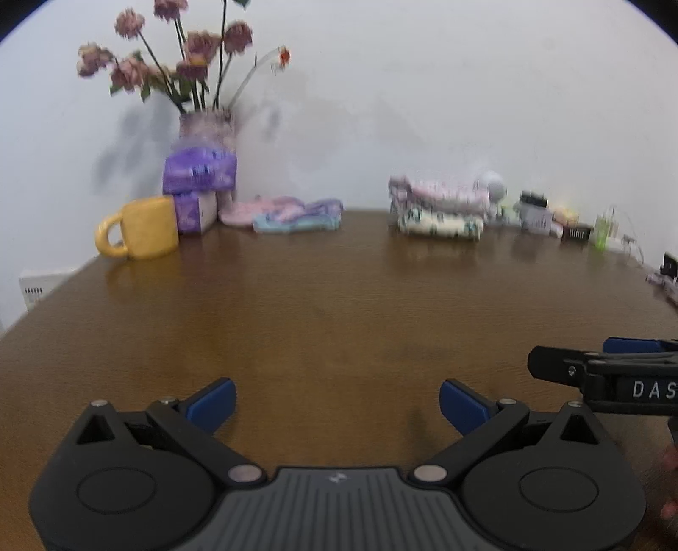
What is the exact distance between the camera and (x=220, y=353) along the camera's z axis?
219mm

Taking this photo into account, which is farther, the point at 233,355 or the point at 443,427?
the point at 233,355

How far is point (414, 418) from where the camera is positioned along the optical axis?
0.564ft

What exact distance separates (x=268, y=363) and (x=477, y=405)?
5.82 inches

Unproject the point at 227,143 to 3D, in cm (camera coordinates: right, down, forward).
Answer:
(-23.5, -34.1, 57.2)

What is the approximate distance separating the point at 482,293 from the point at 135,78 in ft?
2.14

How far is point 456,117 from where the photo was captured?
2.138 feet

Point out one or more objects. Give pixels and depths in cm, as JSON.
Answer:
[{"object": "bare table", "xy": [339, 305], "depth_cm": 29.2}, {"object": "unfolded garment", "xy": [293, 215], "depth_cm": 55.3}]

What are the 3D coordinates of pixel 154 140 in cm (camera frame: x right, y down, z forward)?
(-47.0, -42.0, 61.9)

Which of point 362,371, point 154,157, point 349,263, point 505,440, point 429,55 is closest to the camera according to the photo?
point 505,440

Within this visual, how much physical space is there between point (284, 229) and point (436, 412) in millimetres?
428

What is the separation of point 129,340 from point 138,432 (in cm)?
18.7

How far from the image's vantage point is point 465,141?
68.2cm

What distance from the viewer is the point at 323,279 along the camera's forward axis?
0.35 m

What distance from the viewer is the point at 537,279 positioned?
38.6 centimetres

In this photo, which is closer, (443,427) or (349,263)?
(443,427)

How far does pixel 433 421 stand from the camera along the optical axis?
170 millimetres

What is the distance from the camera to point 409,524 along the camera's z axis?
0.144ft
